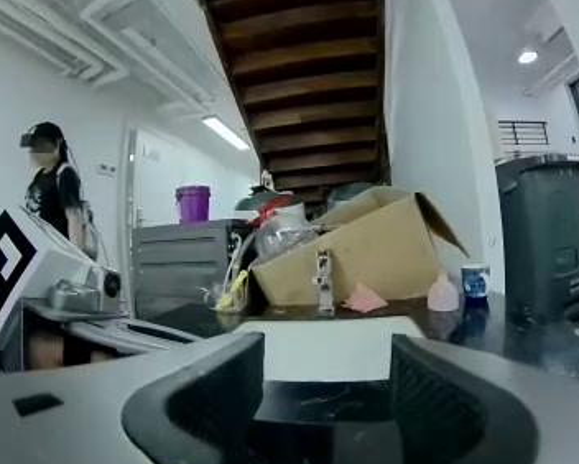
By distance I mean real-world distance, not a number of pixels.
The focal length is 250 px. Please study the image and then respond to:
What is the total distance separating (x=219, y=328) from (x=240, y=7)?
198.7cm

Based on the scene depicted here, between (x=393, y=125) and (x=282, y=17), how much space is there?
1389mm

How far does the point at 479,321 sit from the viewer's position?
434 millimetres

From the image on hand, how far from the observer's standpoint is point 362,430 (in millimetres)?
245

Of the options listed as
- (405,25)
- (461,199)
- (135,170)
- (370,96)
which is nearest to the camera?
(461,199)

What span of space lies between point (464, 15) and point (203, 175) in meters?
3.778

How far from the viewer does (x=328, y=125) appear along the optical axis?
2.261m

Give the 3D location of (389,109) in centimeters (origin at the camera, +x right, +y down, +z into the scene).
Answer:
(97.4, -123.0, 217.9)

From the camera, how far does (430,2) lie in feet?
2.714

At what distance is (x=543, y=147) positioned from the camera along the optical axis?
93.20 inches

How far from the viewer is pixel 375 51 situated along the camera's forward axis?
152.3 centimetres

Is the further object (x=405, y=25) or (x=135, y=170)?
(x=135, y=170)

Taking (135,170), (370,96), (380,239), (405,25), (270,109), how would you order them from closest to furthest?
(380,239)
(405,25)
(370,96)
(270,109)
(135,170)

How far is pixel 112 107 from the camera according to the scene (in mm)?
2103

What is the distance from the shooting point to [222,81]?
2245mm

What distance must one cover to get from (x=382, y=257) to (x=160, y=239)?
2.899 ft

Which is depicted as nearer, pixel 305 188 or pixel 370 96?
pixel 370 96

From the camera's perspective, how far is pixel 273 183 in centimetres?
284.0

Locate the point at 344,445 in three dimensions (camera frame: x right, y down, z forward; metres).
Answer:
(0.056, 0.255, 0.243)

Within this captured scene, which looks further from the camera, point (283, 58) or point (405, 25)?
point (283, 58)

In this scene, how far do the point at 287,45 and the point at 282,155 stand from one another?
115.5cm

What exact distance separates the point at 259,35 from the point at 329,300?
187.5 centimetres

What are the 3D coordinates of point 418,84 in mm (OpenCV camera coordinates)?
(798, -935, 1281)
